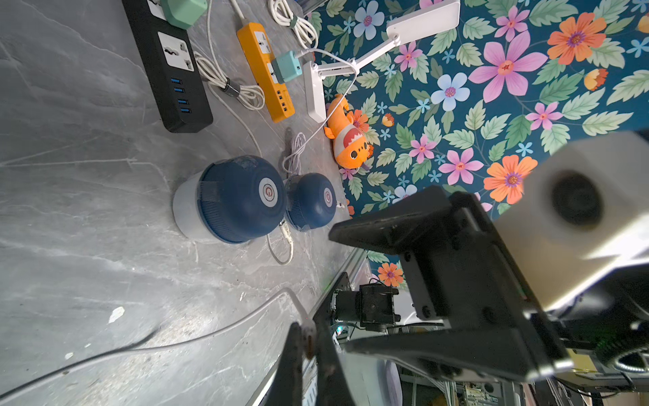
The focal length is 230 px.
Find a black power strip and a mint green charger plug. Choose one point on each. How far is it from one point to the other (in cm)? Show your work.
Black power strip: pixel (161, 40), depth ~ 25.0 cm
Mint green charger plug: pixel (179, 13), depth ~ 25.0 cm
Offset across the image ~ 3.4 cm
Depth offset = 25.0 - 25.0 = 0.0 cm
Total distance = sqrt(offset across the image**2 + depth offset**2) = sqrt(3.4**2 + 0.0**2) = 3.4 cm
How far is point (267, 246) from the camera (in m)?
0.391
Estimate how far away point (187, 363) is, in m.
0.250
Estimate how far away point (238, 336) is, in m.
0.312
